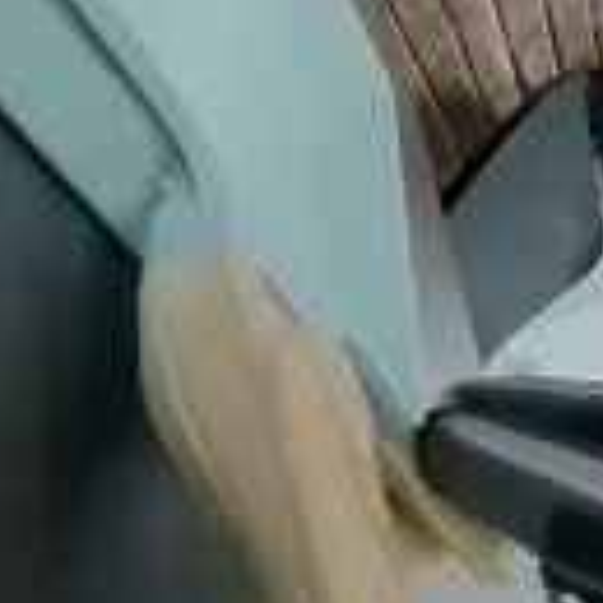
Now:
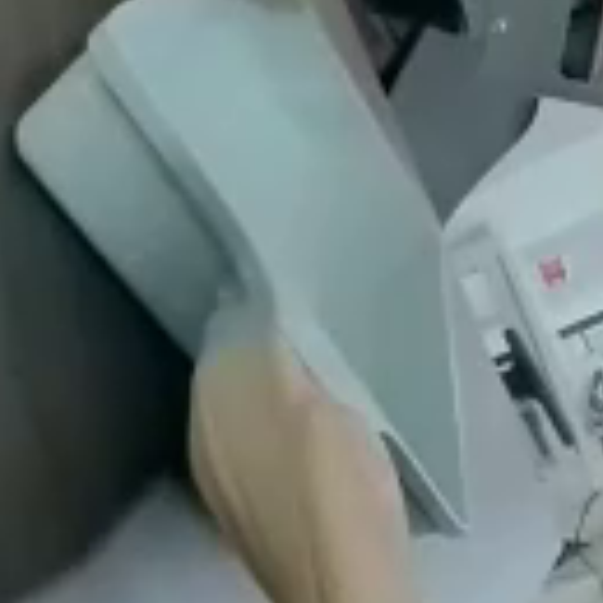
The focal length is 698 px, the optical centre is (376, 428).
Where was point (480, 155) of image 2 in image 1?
[535, 292]
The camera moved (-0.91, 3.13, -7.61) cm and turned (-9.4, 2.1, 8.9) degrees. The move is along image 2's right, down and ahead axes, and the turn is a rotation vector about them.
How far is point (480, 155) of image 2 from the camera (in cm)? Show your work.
Match in image 1: (535, 292)
Lens distortion: too large to triangulate
Estimated depth ≈ 118.0 cm
